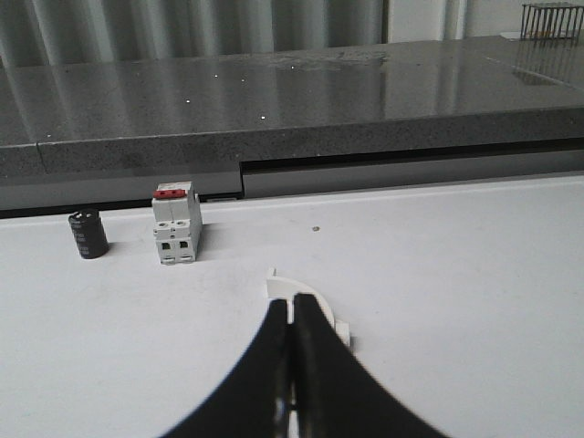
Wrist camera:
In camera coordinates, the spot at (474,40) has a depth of 1.008 metres.
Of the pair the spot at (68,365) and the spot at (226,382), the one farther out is the spot at (68,365).
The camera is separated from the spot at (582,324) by 0.357 metres.
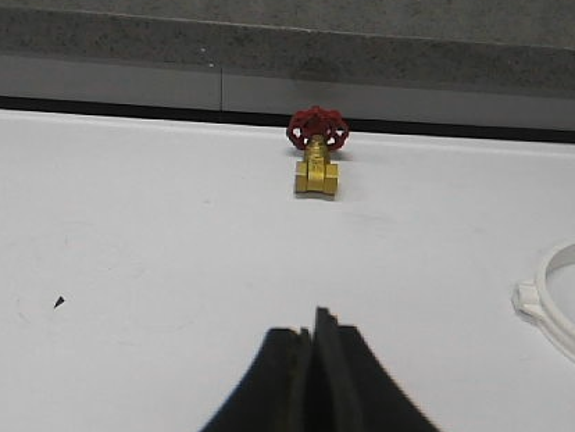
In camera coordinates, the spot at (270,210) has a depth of 0.530 metres.
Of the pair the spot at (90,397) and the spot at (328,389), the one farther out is the spot at (90,397).
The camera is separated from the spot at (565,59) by 0.574 metres.
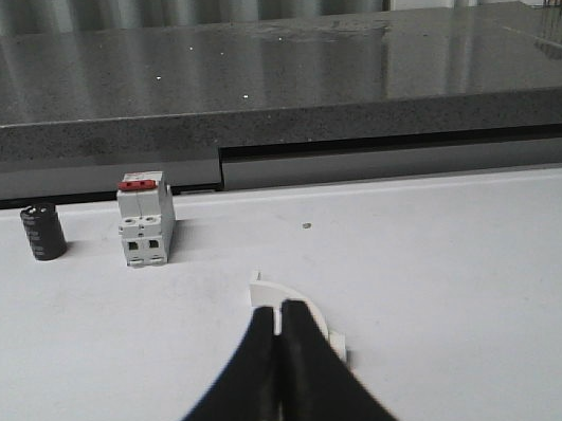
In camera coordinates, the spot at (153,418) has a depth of 0.320 metres.
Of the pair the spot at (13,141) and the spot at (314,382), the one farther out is the spot at (13,141).
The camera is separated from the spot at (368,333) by 0.375 metres.
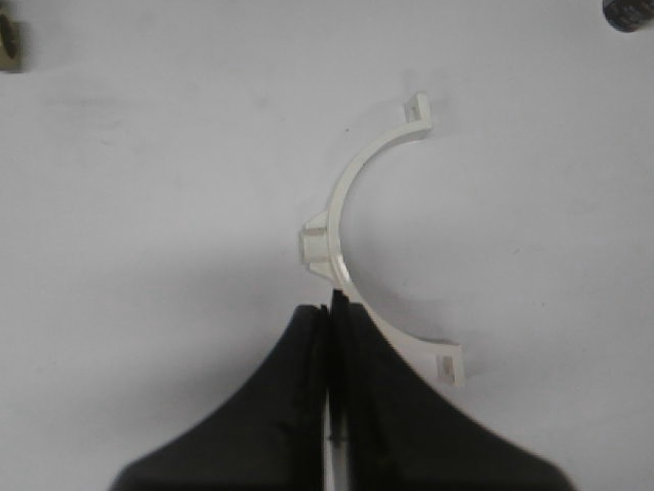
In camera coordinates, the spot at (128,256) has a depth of 0.246 metres.
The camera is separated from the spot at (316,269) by 0.252 metres.
